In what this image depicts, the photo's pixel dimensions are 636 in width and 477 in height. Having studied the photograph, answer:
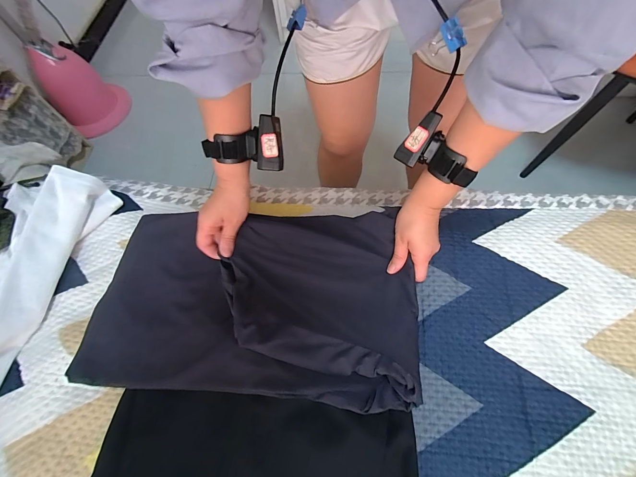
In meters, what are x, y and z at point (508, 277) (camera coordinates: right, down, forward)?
(0.265, 0.054, 0.415)

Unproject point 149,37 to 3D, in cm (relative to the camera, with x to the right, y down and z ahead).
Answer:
(-105.5, -125.5, 186.5)

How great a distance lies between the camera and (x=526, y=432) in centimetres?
33.9

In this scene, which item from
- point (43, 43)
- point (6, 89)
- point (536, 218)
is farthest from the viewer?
point (43, 43)

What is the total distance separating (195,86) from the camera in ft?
1.04

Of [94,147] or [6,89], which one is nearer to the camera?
[6,89]

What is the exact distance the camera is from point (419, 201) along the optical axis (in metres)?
0.38

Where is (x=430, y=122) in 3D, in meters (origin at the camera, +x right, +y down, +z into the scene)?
(0.136, -0.140, 0.360)

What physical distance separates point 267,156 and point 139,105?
156.3cm

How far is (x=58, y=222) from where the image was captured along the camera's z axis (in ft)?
1.48

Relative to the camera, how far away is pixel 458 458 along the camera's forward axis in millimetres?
334

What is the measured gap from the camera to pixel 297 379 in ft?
1.13

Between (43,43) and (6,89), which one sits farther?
(43,43)

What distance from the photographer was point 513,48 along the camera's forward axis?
267mm

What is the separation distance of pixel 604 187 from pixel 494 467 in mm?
1431

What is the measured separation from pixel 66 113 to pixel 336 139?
4.211 ft

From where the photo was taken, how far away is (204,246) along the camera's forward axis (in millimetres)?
420

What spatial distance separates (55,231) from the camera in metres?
0.45

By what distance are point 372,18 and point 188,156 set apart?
148.7 cm

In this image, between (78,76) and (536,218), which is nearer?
(536,218)

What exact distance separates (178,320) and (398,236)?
31.5 centimetres

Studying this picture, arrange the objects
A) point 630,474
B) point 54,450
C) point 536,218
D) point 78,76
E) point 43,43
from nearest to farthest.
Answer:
1. point 630,474
2. point 54,450
3. point 536,218
4. point 43,43
5. point 78,76

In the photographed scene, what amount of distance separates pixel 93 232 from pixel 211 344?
0.30m
